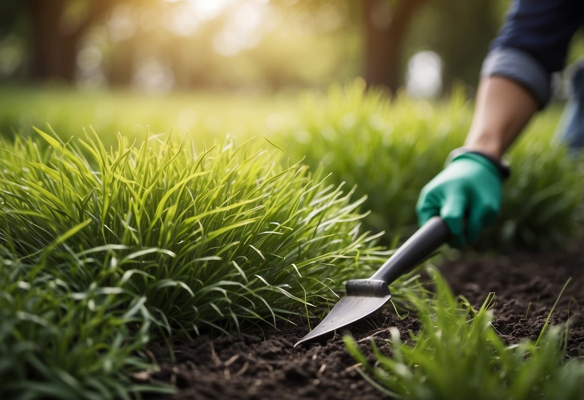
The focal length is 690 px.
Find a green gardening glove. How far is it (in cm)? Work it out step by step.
Position in the image: (463, 197)
Edges: (445, 221), (490, 161)
Size in the image = √((490 − 445)² + (221 − 161)²) = 75 px
Real size ≈ 11.4 cm
Depth = focal length × real size ÷ size in the image = 690 × 11.4 ÷ 75 = 104.9 cm
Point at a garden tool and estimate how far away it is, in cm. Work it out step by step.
Position in the image: (381, 279)
Edges: (294, 345), (445, 223)
Size in the image = √((445 − 294)² + (345 − 223)²) = 194 px
Real size ≈ 23.0 cm
Depth = focal length × real size ÷ size in the image = 690 × 23.0 ÷ 194 = 81.8 cm
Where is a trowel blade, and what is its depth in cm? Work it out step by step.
Position in the image: (346, 314)
Edges: (293, 345), (388, 293)
Size in the image = √((388 − 293)² + (345 − 293)²) = 108 px
Real size ≈ 12.3 cm
Depth = focal length × real size ÷ size in the image = 690 × 12.3 ÷ 108 = 78.6 cm
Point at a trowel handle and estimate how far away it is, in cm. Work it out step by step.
Position in the image: (414, 250)
Edges: (371, 279), (446, 223)
Size in the image = √((446 − 371)² + (279 − 223)²) = 94 px
Real size ≈ 11.7 cm
Depth = focal length × real size ÷ size in the image = 690 × 11.7 ÷ 94 = 85.9 cm
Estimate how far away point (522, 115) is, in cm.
118.2
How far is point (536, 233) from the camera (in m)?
1.374
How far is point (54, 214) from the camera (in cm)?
76.2
